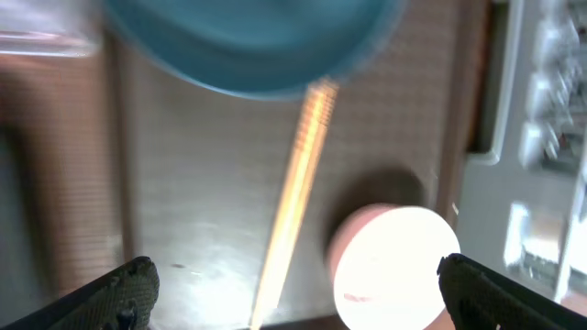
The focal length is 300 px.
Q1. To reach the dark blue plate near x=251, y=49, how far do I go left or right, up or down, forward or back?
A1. 33 mm to the left, 53 mm up and 168 mm forward

